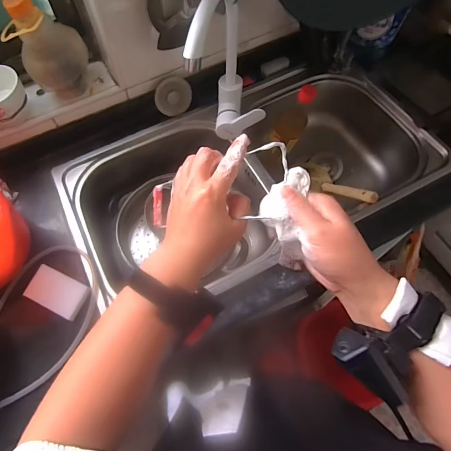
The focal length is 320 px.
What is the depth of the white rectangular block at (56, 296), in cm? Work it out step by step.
Edge pixels: (32, 278), (82, 306)
Physical size ≈ 10.1 cm
Apparent size = √((82 − 32)² + (306 − 278)²) = 57 px
Distance from the camera = focal length × physical size / apparent size = 320 × 10.1 / 57 = 56.7 cm
